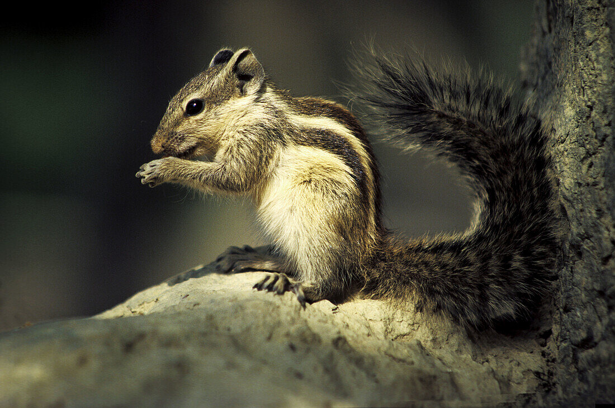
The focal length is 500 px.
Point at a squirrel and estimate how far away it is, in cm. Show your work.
Location: (345, 193)
Opposite edges: (158, 128), (554, 233)
Span in pixels = sqrt((554 - 158)^2 + (233 - 128)^2) = 410 px
Actual span: about 13.5 cm
Distance = focal length * actual span / span in pixels = 500 * 13.5 / 410 = 16.5 cm
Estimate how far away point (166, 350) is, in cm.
12.7
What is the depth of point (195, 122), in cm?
18.4
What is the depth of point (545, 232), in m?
0.156
